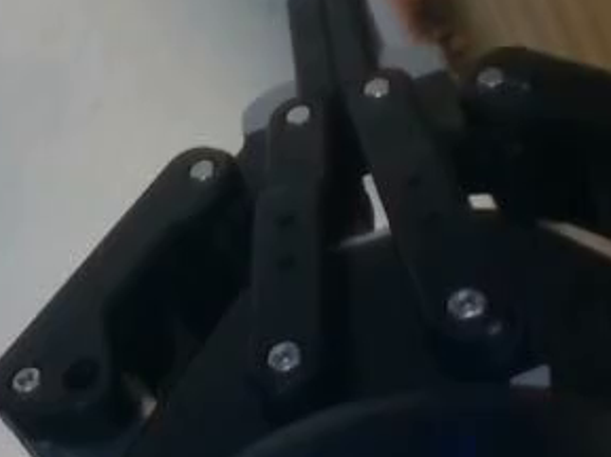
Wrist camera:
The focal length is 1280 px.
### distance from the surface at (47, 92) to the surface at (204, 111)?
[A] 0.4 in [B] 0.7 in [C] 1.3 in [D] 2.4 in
[D]

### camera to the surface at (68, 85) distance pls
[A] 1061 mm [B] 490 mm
[B]

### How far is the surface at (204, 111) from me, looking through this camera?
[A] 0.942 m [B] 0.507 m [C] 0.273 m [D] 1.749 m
[B]

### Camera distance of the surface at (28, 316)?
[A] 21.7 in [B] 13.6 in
[A]

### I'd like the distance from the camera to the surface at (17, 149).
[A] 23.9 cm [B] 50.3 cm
[B]

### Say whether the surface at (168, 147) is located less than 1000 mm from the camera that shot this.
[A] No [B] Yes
[B]

